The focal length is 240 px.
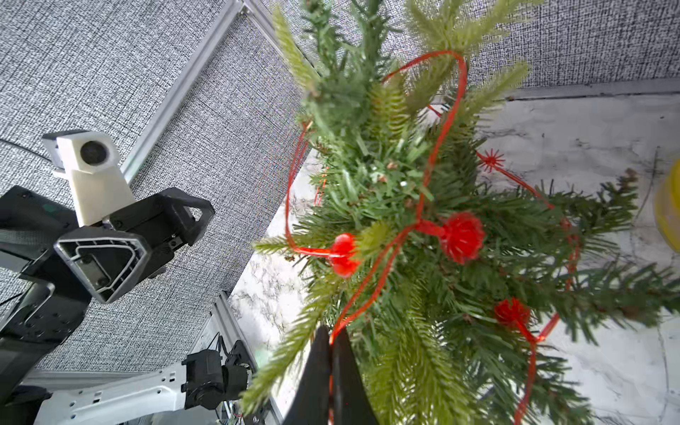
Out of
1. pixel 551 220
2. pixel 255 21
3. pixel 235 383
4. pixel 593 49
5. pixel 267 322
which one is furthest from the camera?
pixel 255 21

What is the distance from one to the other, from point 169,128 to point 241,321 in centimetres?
53.2

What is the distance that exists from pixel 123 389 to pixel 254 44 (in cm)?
80.8

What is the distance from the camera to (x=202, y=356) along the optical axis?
505 mm

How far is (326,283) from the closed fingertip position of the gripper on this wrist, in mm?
32

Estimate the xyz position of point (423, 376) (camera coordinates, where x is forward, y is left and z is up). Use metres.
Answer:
(0.145, -0.056, -0.097)

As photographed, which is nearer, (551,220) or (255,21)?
(551,220)

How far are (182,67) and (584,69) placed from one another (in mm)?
815

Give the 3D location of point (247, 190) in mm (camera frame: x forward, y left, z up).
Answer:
(796, 281, 49)

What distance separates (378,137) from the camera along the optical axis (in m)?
0.11

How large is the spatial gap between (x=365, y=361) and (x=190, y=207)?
23.0 centimetres

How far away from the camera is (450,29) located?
133mm

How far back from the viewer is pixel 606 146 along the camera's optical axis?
0.33m

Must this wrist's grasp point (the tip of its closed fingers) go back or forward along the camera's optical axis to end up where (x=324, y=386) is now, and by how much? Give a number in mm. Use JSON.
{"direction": "back", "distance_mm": 29}

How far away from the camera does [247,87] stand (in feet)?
2.34

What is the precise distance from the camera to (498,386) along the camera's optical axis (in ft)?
0.46

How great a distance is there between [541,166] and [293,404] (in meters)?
0.47

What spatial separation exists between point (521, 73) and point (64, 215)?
1.380 ft

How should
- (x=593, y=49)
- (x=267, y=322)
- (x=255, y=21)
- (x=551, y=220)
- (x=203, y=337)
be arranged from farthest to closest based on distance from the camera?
1. (x=203, y=337)
2. (x=255, y=21)
3. (x=267, y=322)
4. (x=593, y=49)
5. (x=551, y=220)

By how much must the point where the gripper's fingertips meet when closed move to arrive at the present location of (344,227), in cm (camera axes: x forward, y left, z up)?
(5.1, -0.7, 3.8)

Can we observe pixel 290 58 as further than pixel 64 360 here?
No

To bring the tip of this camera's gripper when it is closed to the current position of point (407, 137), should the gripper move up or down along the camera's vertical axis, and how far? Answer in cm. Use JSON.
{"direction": "up", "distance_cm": 8.0}

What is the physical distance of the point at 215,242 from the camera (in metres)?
0.78

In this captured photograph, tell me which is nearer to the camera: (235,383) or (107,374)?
(235,383)

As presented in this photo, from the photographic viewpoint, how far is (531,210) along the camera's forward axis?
13.8 cm

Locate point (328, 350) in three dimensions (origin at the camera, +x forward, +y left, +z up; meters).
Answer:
(0.079, 0.001, -0.045)

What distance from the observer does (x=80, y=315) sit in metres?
0.29
